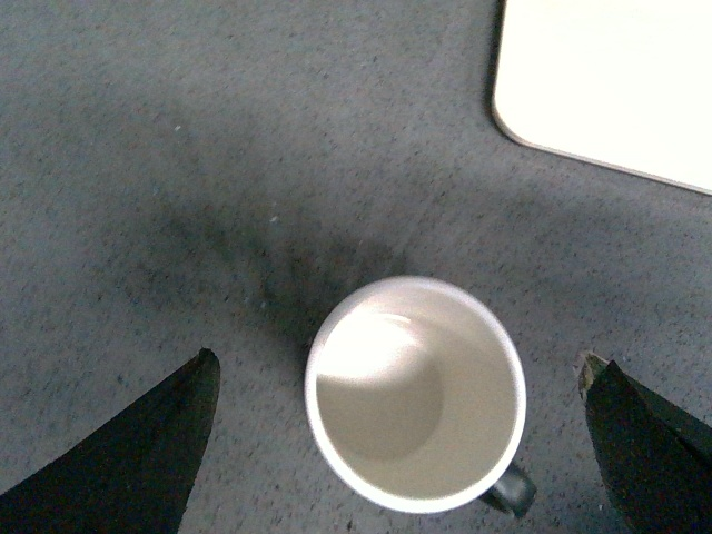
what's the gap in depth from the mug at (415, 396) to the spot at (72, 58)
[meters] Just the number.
0.051
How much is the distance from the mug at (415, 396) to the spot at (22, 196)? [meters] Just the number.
0.260
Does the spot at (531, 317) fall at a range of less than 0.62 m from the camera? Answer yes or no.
Yes.
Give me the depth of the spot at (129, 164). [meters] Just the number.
0.278
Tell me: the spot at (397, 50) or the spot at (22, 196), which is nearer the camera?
spot at (22, 196)
